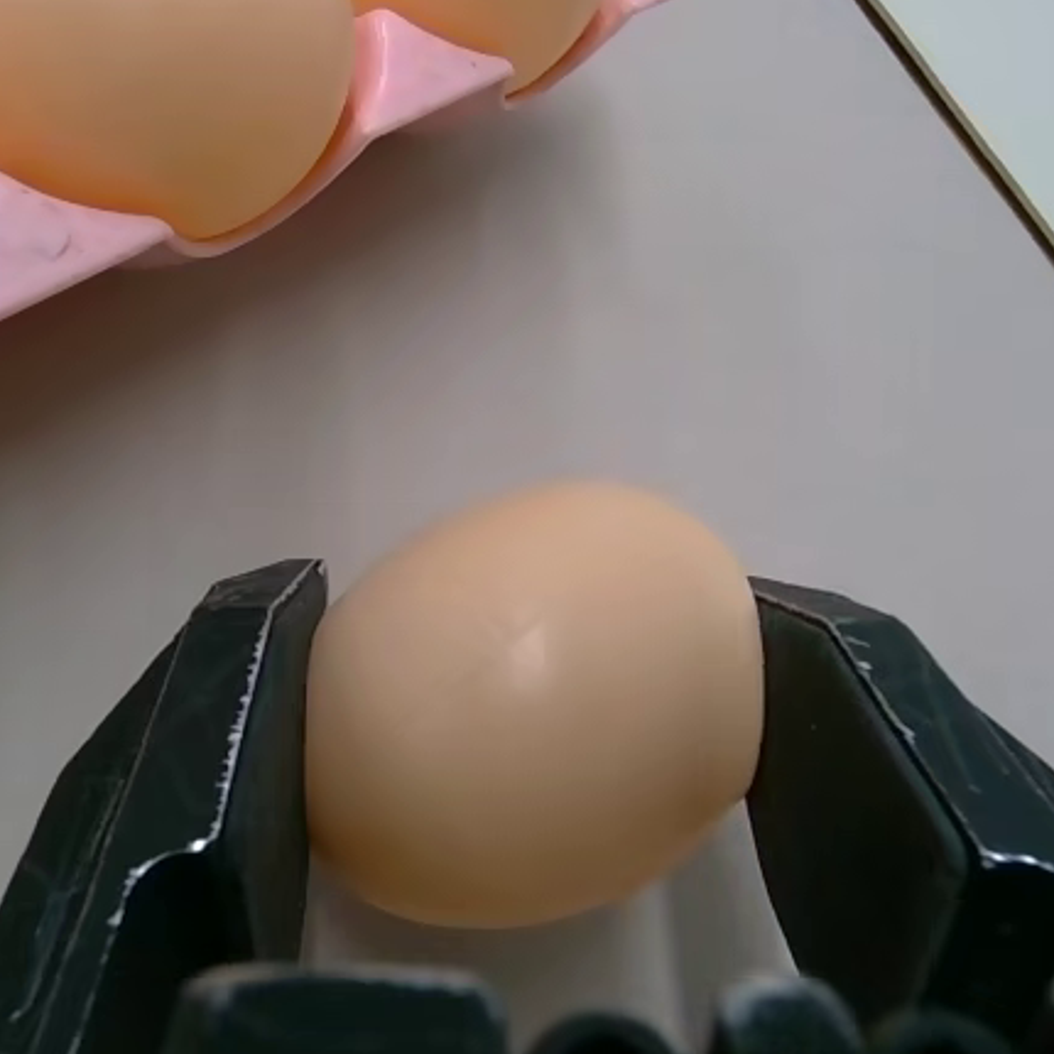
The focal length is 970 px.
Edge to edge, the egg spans 39 mm.
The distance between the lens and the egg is 75 mm.
